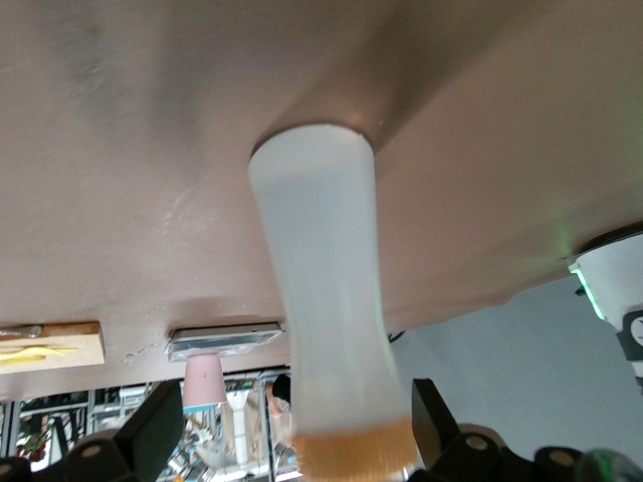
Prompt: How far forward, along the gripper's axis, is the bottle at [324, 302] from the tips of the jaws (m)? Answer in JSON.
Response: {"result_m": 0.014}

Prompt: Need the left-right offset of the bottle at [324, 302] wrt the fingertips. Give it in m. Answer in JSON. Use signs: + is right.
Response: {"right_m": 0.011}

